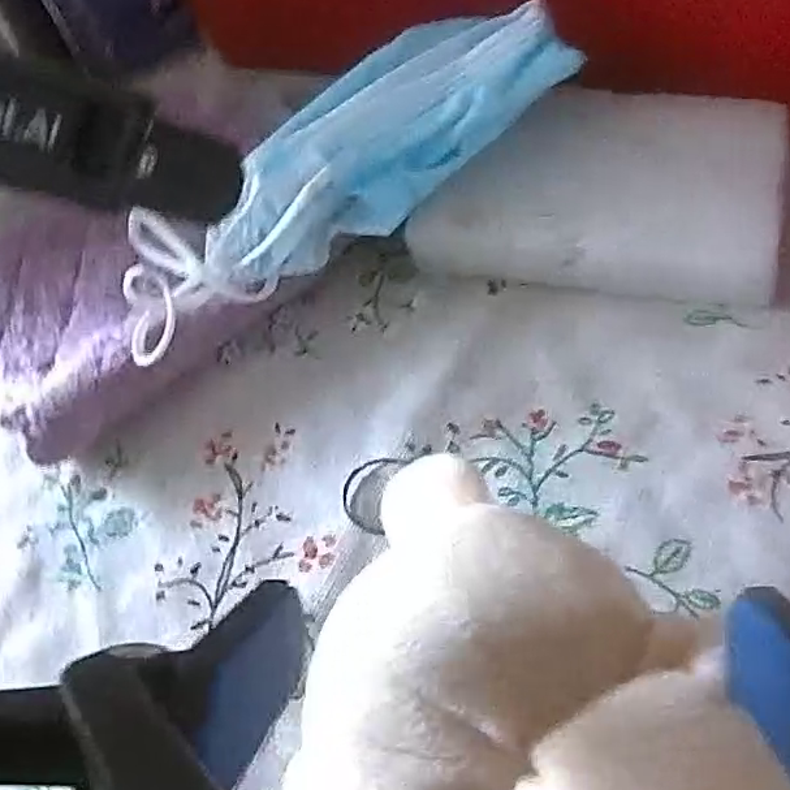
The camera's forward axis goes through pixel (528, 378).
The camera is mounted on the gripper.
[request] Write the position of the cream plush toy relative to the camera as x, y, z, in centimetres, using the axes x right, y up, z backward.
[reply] [-0.2, -4.6, -12.9]
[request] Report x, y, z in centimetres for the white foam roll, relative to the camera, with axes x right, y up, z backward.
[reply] [2.5, 4.9, -25.2]
